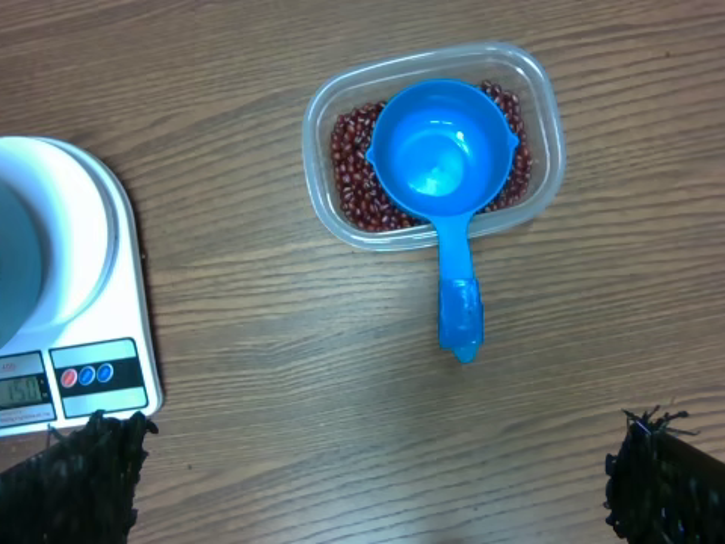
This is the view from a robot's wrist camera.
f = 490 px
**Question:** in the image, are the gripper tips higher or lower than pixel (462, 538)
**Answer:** higher

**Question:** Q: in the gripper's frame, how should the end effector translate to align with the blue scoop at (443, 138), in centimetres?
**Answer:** 3.9cm right, 1.3cm up

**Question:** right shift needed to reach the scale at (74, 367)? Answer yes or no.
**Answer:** no

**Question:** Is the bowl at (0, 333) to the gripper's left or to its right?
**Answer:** left

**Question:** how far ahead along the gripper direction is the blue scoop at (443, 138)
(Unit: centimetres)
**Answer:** around 27.5cm

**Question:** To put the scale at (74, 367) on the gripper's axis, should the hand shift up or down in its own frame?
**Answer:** down

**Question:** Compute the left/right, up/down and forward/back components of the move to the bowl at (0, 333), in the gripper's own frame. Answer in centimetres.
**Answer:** 24.3cm left, 9.2cm down, 18.8cm forward

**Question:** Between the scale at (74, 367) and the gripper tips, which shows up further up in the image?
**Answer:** the scale at (74, 367)

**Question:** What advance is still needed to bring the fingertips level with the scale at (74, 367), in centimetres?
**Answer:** around 22.8cm

